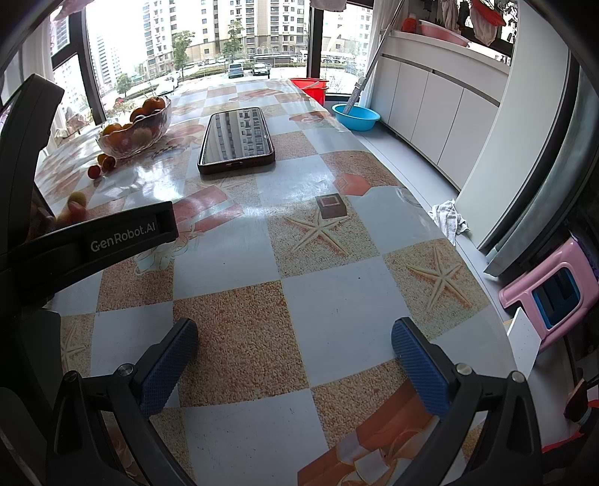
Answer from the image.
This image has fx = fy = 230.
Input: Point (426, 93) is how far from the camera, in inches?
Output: Around 37.8 inches.
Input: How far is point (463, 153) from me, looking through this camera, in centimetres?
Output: Close to 90.6 centimetres.
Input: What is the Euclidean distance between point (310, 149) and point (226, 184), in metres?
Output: The distance is about 0.095 metres.
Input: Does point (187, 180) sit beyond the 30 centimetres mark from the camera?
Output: No
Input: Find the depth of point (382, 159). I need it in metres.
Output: 1.248 metres from the camera.
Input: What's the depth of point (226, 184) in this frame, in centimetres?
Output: Close to 18.7 centimetres.
